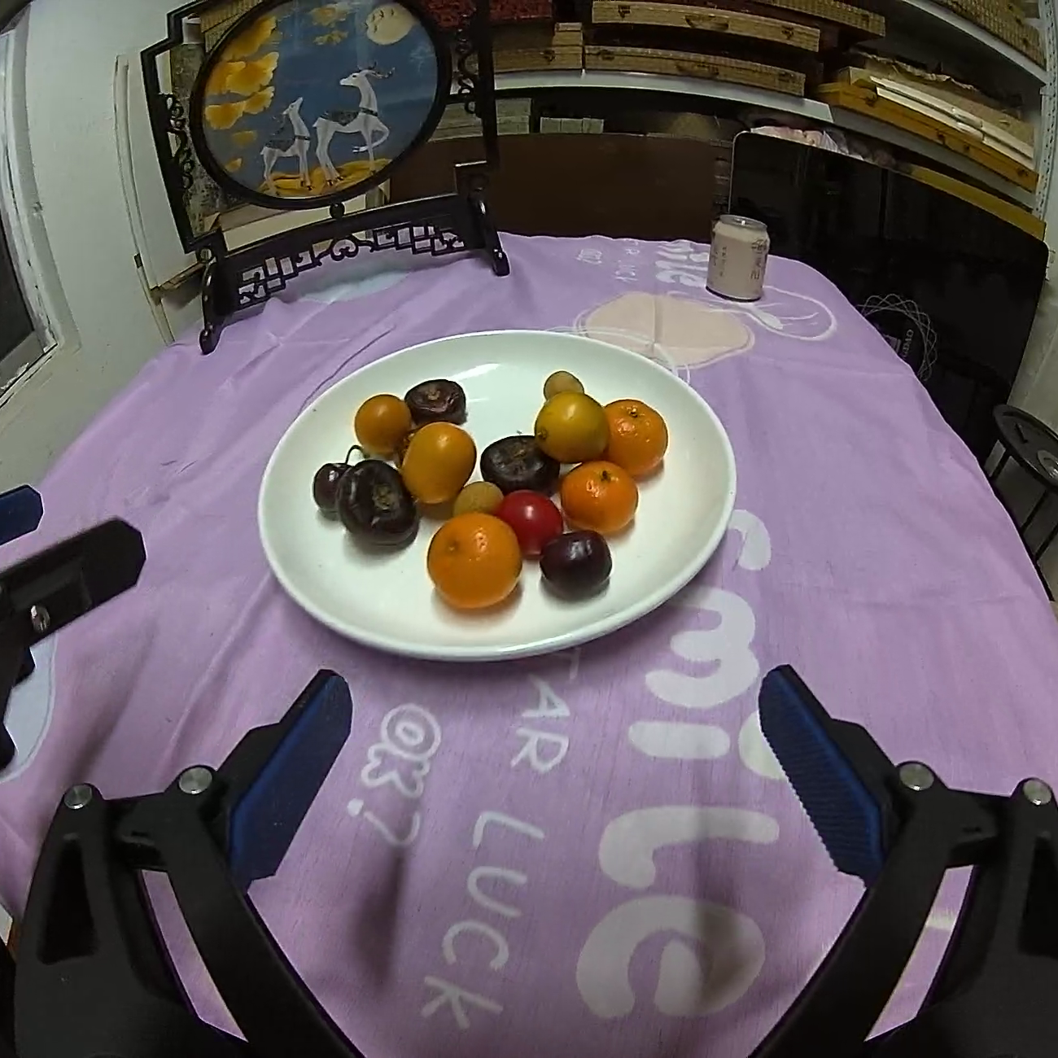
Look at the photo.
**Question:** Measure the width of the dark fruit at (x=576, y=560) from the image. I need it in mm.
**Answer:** 31 millimeters.

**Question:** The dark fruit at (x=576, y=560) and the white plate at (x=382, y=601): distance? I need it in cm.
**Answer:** 9.4 centimeters.

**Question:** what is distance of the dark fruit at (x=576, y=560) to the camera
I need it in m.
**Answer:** 0.214 meters.

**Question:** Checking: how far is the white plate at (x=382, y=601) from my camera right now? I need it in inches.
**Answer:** 8.9 inches.

